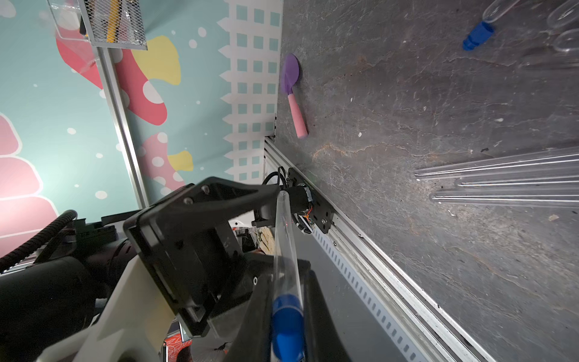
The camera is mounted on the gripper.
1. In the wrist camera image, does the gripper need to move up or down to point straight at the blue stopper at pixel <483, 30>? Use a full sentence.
From the wrist cam's viewpoint, getting the tool on the blue stopper at pixel <483, 30> means going up.
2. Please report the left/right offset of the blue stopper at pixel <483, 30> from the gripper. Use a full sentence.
In the left-right direction, the blue stopper at pixel <483, 30> is displaced from the claw by 7 inches right.
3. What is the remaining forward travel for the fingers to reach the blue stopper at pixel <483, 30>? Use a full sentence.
Ignoring sideways offset, the blue stopper at pixel <483, 30> is ahead of the fingertips along the tool axis by 6 inches.
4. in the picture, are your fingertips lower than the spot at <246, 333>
No.
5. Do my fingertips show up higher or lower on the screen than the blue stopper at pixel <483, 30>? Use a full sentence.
The fingertips are lower in the picture.
